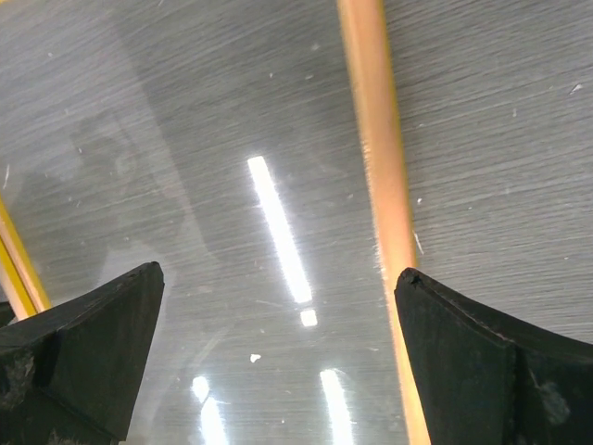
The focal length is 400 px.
Find the distance between the spot at pixel (426,315) and the camera.
A. 0.31 meters
B. 0.19 meters
C. 0.12 meters
D. 0.07 meters
C
Is the spot at pixel (406,400) less than 0.2 meters from the camera?
A. No
B. Yes
A
Estimate the real-world distance between the spot at pixel (406,400) and the spot at pixel (220,369).
A. 0.14 meters
B. 0.08 meters
C. 0.05 meters
D. 0.25 meters
A
Please estimate how far the spot at pixel (478,337) lies from the spot at pixel (426,315).
A. 0.03 meters
B. 0.07 meters
A
